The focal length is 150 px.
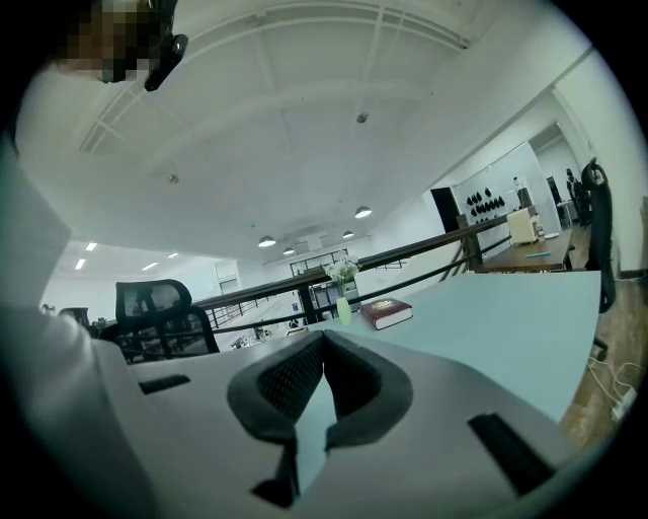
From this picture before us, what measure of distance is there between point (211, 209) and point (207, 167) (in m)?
1.212

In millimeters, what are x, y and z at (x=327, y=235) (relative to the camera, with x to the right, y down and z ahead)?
(121, -969, 6947)

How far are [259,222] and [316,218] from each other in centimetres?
204.1

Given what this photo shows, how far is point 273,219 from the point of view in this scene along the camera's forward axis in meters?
4.901

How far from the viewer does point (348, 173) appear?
3.692 m

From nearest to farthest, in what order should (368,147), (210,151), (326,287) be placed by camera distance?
(210,151)
(368,147)
(326,287)

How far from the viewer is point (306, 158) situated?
298.4 centimetres

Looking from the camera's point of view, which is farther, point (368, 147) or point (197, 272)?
point (197, 272)

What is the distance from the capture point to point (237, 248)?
4642mm

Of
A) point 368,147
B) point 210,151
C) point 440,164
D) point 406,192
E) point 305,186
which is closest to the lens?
point 210,151

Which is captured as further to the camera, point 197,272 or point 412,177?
point 197,272

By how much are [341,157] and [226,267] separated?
5208 mm

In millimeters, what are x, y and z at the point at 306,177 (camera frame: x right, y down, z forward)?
(-462, -1961, 3538)

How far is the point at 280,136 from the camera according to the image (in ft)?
7.550

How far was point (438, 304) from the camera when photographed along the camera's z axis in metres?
0.525

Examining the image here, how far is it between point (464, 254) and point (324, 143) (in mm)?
3489

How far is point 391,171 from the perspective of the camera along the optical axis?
3.500 metres

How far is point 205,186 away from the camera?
2.392 metres

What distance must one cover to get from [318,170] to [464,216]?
3.334 meters

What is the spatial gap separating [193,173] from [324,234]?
515.8 cm

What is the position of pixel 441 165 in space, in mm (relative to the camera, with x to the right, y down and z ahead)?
(2112, -1644, 2116)

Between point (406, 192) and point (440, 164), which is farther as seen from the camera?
point (406, 192)

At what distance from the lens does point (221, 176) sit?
97.35 inches
